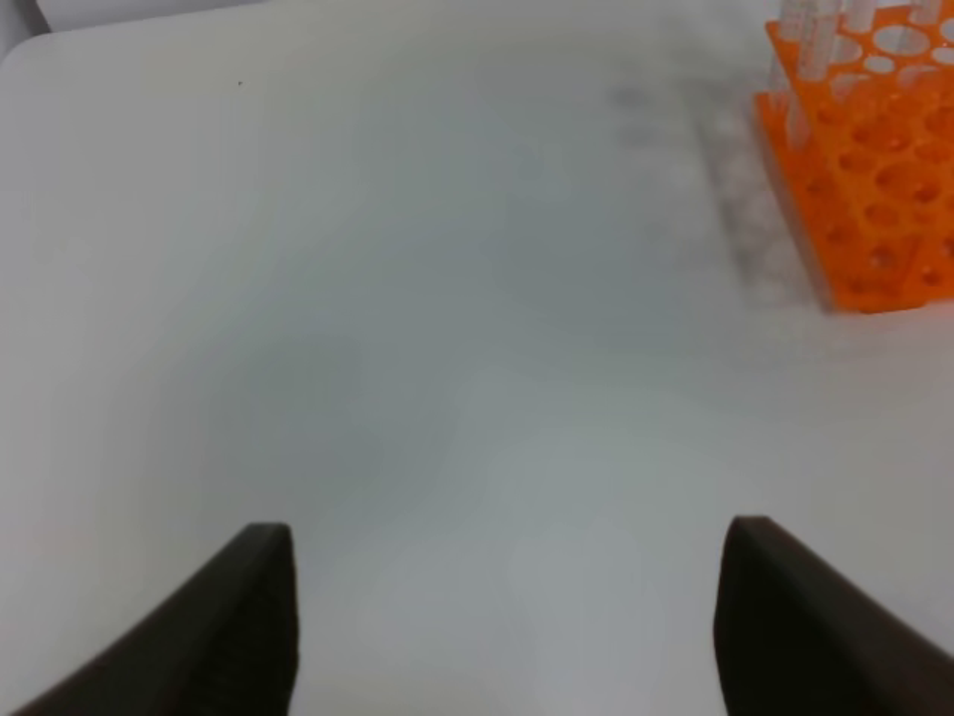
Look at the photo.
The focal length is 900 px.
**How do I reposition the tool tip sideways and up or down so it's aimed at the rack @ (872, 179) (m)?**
right by 0.144 meters, up by 0.004 meters

